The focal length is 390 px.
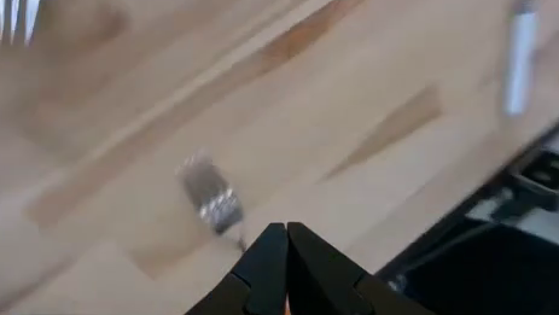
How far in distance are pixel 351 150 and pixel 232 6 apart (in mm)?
138

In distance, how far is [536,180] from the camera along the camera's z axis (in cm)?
39.5

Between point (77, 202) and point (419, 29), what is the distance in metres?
0.255

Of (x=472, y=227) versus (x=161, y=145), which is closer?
(x=161, y=145)

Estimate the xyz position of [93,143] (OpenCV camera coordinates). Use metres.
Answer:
(-0.098, -0.008, 0.199)

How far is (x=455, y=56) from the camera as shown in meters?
0.321

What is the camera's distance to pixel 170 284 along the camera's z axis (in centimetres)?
25.2

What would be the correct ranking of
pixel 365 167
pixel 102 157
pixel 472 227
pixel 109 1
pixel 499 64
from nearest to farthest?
pixel 109 1 < pixel 102 157 < pixel 365 167 < pixel 499 64 < pixel 472 227

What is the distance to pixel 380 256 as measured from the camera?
35.9 cm

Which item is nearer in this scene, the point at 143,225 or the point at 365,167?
the point at 143,225

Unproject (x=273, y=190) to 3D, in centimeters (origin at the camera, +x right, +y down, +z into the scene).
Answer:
(-0.5, 2.3, 27.1)

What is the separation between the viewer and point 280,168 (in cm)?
26.8

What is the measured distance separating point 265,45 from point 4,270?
191 mm

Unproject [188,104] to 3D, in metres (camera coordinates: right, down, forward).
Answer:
(-0.051, -0.030, 0.220)

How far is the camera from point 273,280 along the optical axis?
0.229 ft

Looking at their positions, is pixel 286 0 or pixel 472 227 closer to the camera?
pixel 286 0

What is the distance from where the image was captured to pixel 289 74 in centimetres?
24.8

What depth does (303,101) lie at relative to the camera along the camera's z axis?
260mm

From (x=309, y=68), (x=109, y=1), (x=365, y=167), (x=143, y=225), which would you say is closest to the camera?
(x=109, y=1)

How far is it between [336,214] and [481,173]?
17.9 centimetres

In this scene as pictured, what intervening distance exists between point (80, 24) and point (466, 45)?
0.283 meters

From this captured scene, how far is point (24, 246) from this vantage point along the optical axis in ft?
0.645

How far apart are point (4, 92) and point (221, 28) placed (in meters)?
0.112
